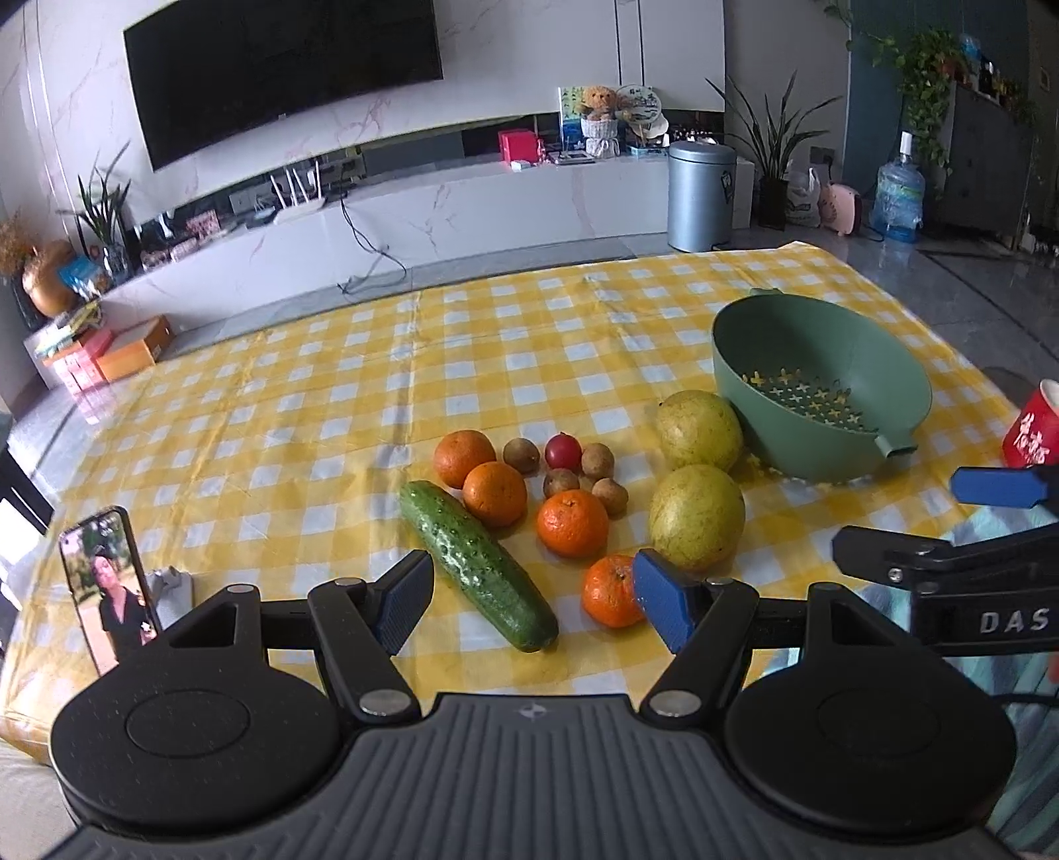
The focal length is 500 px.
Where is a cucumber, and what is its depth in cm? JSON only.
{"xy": [477, 557], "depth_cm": 28.6}
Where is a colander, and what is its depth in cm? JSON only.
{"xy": [820, 387], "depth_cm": 42.3}
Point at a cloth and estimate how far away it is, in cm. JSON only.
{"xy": [317, 411], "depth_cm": 46.7}
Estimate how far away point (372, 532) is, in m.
0.348
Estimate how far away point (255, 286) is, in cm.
161.6
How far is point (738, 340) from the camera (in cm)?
40.5
